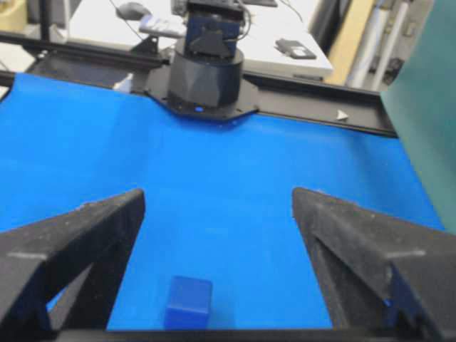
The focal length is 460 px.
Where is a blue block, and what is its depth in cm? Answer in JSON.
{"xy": [189, 303], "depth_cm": 42.7}
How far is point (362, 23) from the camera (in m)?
2.301
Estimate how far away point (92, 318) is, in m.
0.117
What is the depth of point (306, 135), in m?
0.791
